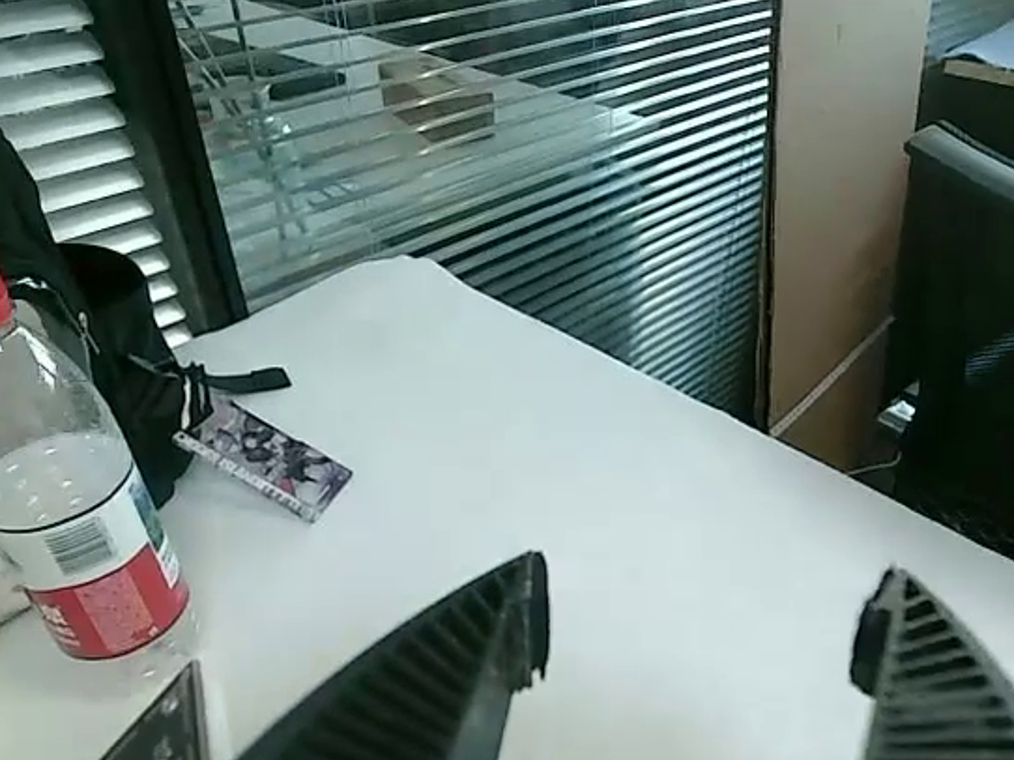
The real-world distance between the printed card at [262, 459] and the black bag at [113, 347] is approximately 10.8 cm.
